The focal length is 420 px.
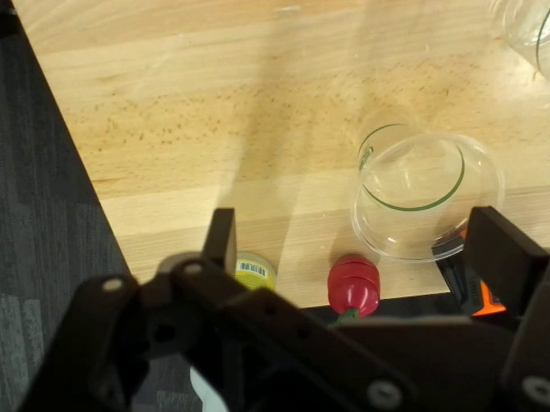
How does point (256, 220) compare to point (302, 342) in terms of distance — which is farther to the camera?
point (256, 220)

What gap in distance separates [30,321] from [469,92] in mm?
1820

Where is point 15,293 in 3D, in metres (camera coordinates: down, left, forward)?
(0.330, 0.971, 1.597)

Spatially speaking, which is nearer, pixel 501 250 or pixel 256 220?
pixel 501 250

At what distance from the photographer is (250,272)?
0.378 metres

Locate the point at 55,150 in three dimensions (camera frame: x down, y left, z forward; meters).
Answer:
(-0.169, 0.670, 1.305)

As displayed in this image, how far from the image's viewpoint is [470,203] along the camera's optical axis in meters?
0.365

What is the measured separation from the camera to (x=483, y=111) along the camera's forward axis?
0.326 metres

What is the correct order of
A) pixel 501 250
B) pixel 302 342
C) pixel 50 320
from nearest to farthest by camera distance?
pixel 302 342
pixel 501 250
pixel 50 320

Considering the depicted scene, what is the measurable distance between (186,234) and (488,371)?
0.334m

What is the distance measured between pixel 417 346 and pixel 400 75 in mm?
270

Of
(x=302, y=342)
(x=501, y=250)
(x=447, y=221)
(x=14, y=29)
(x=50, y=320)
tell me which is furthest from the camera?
(x=50, y=320)

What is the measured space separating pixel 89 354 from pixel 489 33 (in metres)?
0.328

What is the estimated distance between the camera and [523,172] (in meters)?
0.349

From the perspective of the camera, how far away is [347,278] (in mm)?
374

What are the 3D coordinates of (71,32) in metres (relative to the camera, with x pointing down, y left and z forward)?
(-0.127, 0.149, 0.312)

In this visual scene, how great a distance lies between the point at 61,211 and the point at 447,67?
138.5 centimetres

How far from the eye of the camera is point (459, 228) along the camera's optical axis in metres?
0.377

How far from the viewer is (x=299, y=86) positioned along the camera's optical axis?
32.2 cm

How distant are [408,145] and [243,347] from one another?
284mm

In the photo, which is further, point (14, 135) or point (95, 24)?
point (14, 135)

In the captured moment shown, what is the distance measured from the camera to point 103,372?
7.9cm

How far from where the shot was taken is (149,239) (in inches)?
15.48
